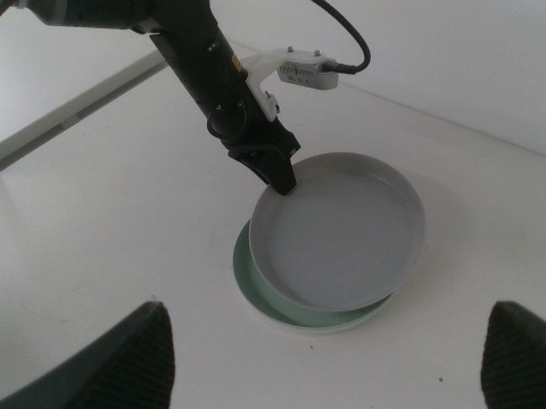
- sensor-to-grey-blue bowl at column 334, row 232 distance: 56.8 centimeters
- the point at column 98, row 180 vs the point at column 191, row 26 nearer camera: The point at column 191, row 26
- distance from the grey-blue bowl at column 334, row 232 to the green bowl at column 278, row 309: 10.9 centimeters
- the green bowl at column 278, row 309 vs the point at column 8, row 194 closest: The green bowl at column 278, row 309
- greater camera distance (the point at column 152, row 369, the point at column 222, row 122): The point at column 222, row 122
